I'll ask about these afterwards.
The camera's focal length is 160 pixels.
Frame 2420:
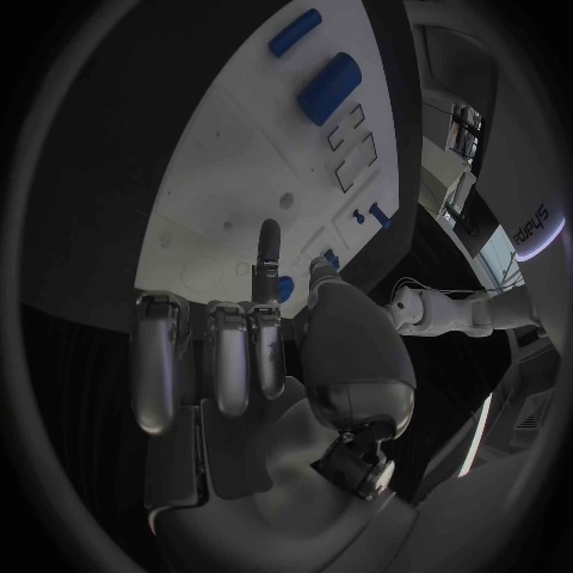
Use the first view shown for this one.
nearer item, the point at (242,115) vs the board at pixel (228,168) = point at (242,115)
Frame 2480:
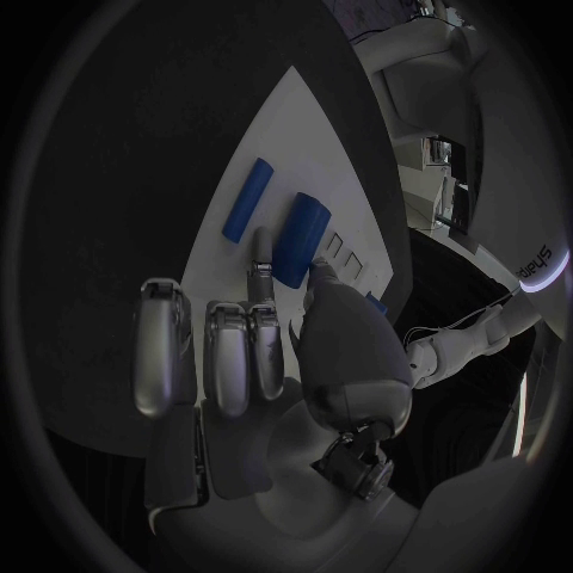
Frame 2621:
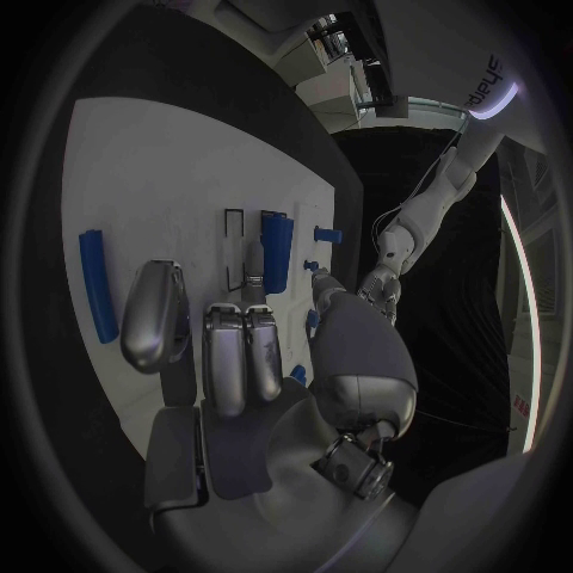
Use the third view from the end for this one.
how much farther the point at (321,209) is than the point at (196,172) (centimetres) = 11.1
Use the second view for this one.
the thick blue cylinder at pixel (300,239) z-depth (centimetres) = 12.2
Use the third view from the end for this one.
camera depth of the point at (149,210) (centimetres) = 13.1
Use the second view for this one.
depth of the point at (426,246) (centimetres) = 101.8
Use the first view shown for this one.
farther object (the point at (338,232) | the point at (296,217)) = point at (338,232)
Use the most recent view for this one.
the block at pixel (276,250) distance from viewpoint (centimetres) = 14.7
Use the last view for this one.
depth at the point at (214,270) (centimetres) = 12.8
